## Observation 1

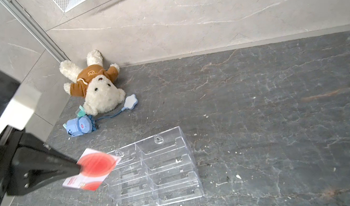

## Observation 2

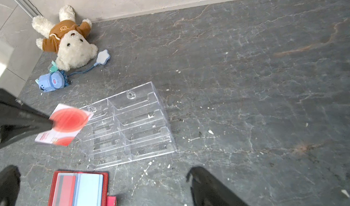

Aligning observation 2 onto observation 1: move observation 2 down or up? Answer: Down
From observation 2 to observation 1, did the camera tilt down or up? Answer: Up
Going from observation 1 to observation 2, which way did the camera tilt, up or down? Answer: Down
